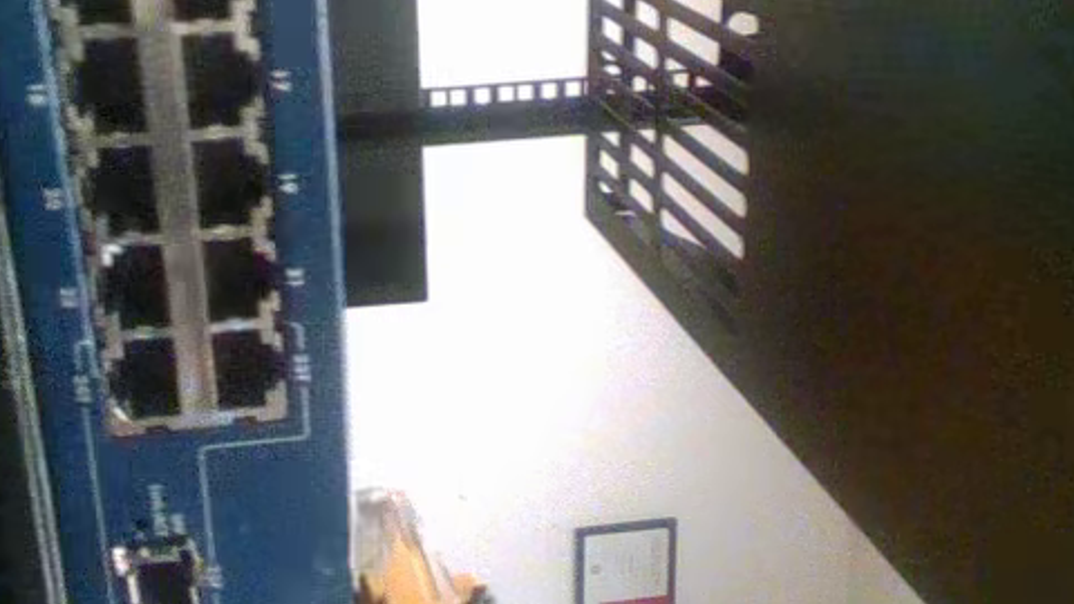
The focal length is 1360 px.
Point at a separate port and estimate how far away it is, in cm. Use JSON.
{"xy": [231, 175], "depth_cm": 18.9}
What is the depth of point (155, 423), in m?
0.20
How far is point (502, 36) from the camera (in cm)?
277.8
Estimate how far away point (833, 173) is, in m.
0.39
